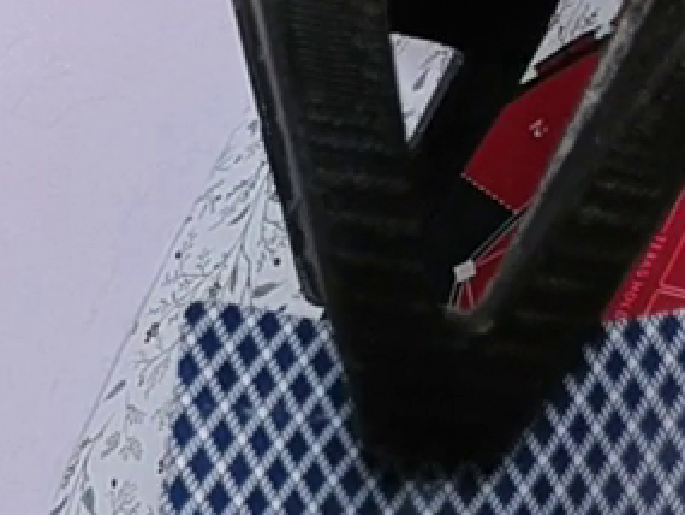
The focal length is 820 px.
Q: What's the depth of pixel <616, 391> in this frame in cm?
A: 7.2 centimetres
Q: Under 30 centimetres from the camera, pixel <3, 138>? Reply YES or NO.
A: NO
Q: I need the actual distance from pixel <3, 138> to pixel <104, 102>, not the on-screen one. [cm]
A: 10.2 centimetres
